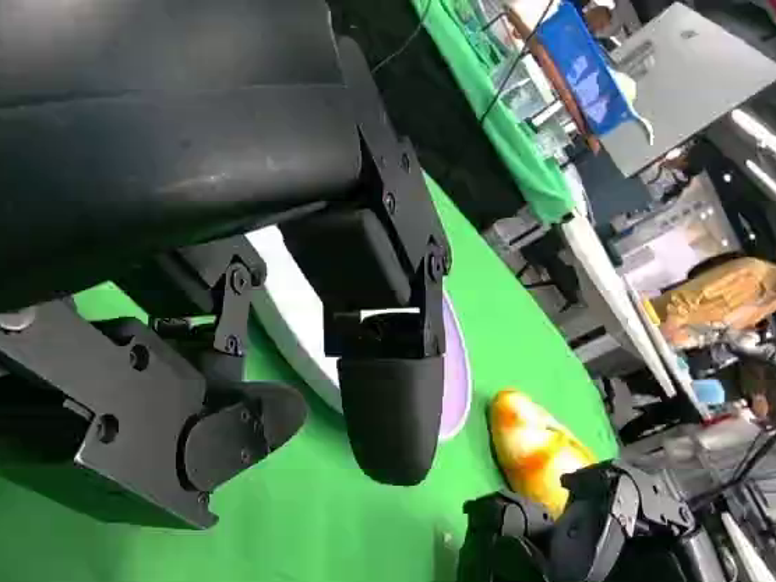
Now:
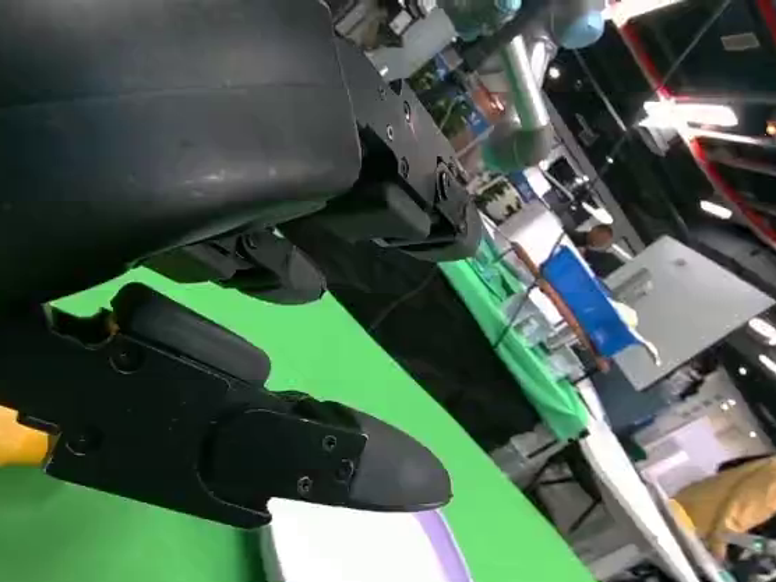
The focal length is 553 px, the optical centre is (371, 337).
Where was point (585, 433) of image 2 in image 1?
[569, 216]
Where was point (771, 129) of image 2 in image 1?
out of view
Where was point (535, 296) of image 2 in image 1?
[527, 62]
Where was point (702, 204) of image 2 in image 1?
out of view
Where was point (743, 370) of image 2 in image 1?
[727, 177]
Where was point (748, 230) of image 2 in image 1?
[763, 12]
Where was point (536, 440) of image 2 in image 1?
[519, 225]
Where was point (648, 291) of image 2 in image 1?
[649, 67]
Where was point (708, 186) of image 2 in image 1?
out of view
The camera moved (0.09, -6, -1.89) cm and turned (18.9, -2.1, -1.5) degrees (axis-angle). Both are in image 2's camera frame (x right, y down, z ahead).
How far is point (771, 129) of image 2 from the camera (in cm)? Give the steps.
Same point in image 1: out of view, so can't triangulate
Depth: about 460.9 cm
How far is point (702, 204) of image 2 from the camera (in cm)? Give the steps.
Same point in image 1: out of view, so can't triangulate
Depth: about 591.2 cm
